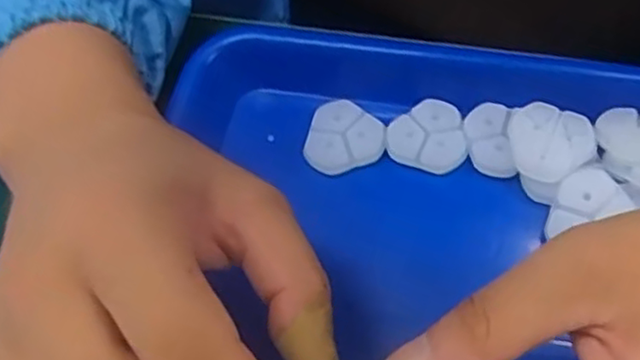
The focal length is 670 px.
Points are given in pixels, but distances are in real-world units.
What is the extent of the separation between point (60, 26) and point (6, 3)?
2.5 cm

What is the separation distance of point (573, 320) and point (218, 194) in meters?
0.116

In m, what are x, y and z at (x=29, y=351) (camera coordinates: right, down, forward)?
(-0.075, 0.046, 0.188)

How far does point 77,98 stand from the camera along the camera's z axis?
0.846 feet

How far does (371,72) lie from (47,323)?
0.204 m

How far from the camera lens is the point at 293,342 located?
20.6 centimetres

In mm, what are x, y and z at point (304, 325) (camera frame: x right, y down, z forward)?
(-4, 45, 207)

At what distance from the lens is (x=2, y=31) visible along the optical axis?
28.5 cm

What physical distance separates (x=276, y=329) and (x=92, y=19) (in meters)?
0.157

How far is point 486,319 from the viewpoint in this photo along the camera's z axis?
17.4 cm

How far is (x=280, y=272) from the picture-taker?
0.215 meters

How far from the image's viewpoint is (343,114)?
0.320 metres

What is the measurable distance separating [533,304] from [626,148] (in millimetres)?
135

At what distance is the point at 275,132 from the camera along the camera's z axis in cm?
33.2

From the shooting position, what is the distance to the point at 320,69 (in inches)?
13.55

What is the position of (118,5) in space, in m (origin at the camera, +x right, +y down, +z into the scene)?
(-0.081, -0.071, 0.305)

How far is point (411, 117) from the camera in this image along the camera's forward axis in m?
0.312

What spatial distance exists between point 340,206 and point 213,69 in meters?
0.087
